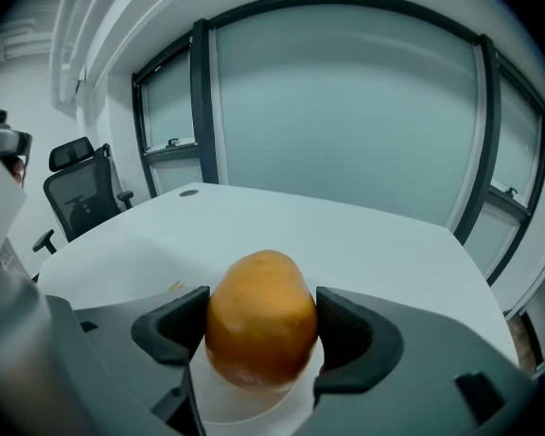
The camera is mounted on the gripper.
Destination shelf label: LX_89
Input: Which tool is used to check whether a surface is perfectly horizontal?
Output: A spirit level
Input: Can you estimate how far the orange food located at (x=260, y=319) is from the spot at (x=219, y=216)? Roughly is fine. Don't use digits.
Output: twelve inches
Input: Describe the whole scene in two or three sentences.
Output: A gripper with dark fingertips is holding a rounded orange item above a white table. Behind the table are frosted window panels with dark frames. A black office chair stands off to the left.
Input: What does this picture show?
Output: It shows a close view of a gripper grasping a round orange object at a white table in a room with frosted windows.
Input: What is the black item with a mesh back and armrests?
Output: An office chair
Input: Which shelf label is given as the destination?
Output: The destination shelf label is LX_89.
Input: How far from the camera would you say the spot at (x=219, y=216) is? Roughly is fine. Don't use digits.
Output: thirteen inches
